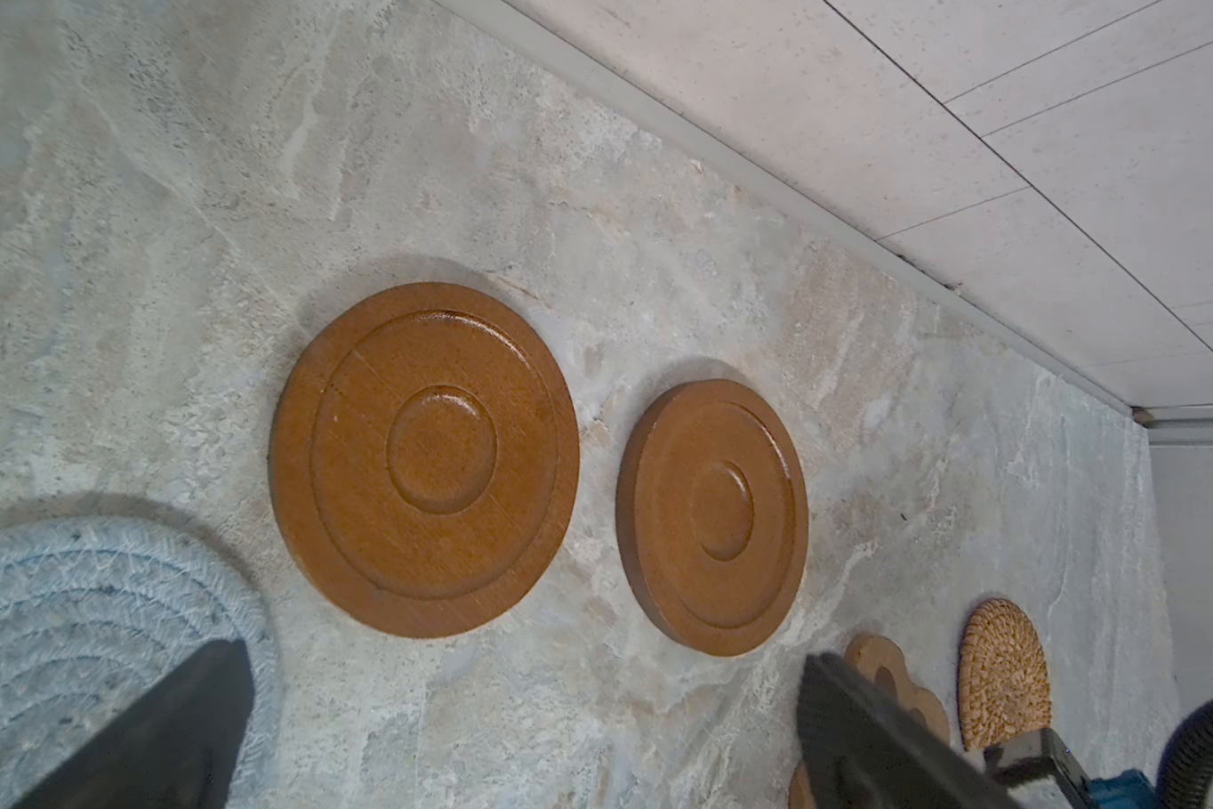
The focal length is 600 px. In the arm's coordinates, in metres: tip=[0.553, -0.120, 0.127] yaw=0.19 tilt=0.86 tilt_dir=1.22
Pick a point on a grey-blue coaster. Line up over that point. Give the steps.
Grey-blue coaster: pixel (12, 643)
Going straight down, the gripper lands at: (342, 583)
Error right in the image ≈ -0.077 m
Error up in the image ≈ -0.009 m
Image right, in the arm's axes = (cos(yaw), sin(yaw)) = (cos(0.19), sin(0.19)) = (0.982, 0.189)
Image up, in the arm's axes = (-sin(yaw), cos(yaw)) = (-0.189, 0.982)
Move = error right × image right + error up × image up = -0.077 × (0.982, 0.189) + (-0.009) × (-0.189, 0.982) = (-0.074, -0.023) m
Goal = tip + move = (0.553, -0.120) + (-0.074, -0.023) = (0.479, -0.143) m
Distance to move = √((-0.074)² + (-0.023)²) = 0.077 m
Lined up before the move (within 0.02 m)? 0.077 ≥ 0.02, so no
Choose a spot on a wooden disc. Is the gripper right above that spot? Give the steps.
Wooden disc: pixel (427, 429)
Going straight down, the gripper lands at: (342, 583)
Error right in the image ≈ 0.027 m
Error up in the image ≈ 0.044 m
Image right, in the arm's axes = (cos(yaw), sin(yaw)) = (cos(0.19), sin(0.19)) = (0.982, 0.189)
Image up, in the arm's axes = (-sin(yaw), cos(yaw)) = (-0.189, 0.982)
Move = error right × image right + error up × image up = 0.027 × (0.982, 0.189) + 0.044 × (-0.189, 0.982) = (0.018, 0.048) m
Goal = tip + move = (0.553, -0.120) + (0.018, 0.048) = (0.571, -0.072) m
Distance to move = √(0.018² + 0.048²) = 0.051 m
Lined up (within 0.02 m)? 0.051 ≥ 0.02, so no
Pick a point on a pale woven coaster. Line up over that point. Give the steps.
Pale woven coaster: pixel (1002, 662)
Going straight down, the gripper lands at: (342, 583)
Error right in the image ≈ 0.416 m
Error up in the image ≈ -0.075 m
Image right, in the arm's axes = (cos(yaw), sin(yaw)) = (cos(0.19), sin(0.19)) = (0.982, 0.189)
Image up, in the arm's axes = (-sin(yaw), cos(yaw)) = (-0.189, 0.982)
Move = error right × image right + error up × image up = 0.416 × (0.982, 0.189) + (-0.075) × (-0.189, 0.982) = (0.423, 0.005) m
Goal = tip + move = (0.553, -0.120) + (0.423, 0.005) = (0.976, -0.115) m
Distance to move = √(0.423² + 0.005²) = 0.423 m
Lined up before the move (within 0.02 m)? 0.423 ≥ 0.02, so no
